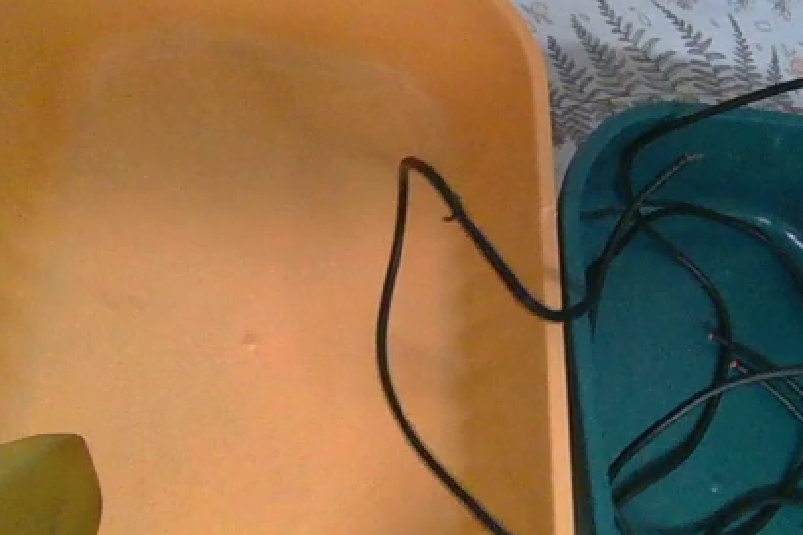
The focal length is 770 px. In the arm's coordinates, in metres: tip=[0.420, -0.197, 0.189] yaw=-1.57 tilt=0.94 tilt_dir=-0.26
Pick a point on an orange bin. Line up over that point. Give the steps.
Orange bin: at (123, 206)
Going straight down, the gripper lands at: (298, 521)
Offset right in the image ≈ -0.065 m
Offset up in the image ≈ 0.094 m
Image right, in the arm's axes = (cos(yaw), sin(yaw)) = (cos(-1.57), sin(-1.57)) = (0.001, -1.000)
Image up, in the arm's axes = (-sin(yaw), cos(yaw)) = (1.000, 0.001)
Move = offset right · image right + offset up · image up = -0.065 · (0.001, -1.000) + 0.094 · (1.000, 0.001) = (0.094, 0.065) m
Target = tip + move = (0.420, -0.197) + (0.094, 0.065) = (0.514, -0.132) m
Length of the move = √(0.094² + 0.065²) = 0.114 m
Lined up before moving (within 0.02 m)? 0.114 ≥ 0.02, so no
